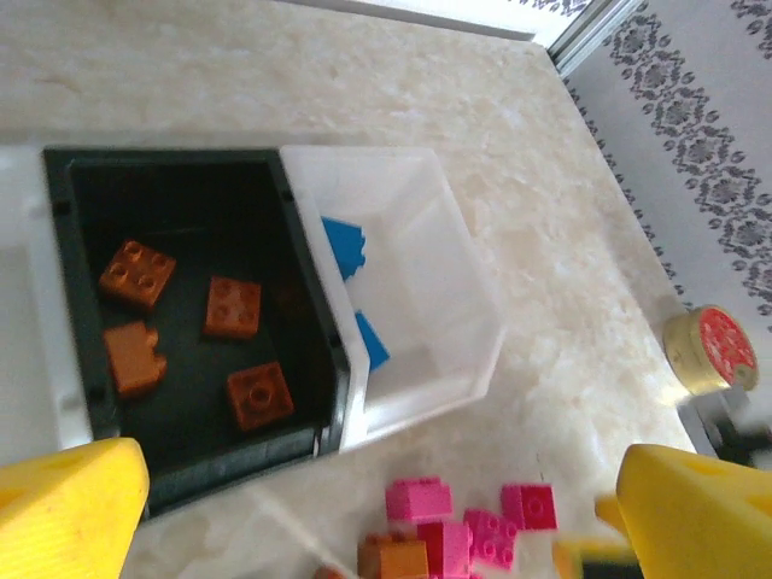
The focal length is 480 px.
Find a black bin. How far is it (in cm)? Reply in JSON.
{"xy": [181, 223], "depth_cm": 30.8}
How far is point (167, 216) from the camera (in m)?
0.29
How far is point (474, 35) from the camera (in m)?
0.59
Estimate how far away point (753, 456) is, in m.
0.21
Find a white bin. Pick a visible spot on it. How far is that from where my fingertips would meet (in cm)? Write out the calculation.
Where the fingertips would meet: pixel (382, 466), depth ≈ 9.4 cm
White bin: pixel (449, 302), depth ≈ 34.7 cm
Forward = object depth - fingertip depth = 34.7 - 9.4 = 25.3 cm
Right of the fingertips ≈ 5.1 cm
Down from the fingertips ≈ -2.8 cm
Total distance = √(forward² + right² + down²) = √(25.3² + 5.1² + (-2.8)²) = 26.0 cm
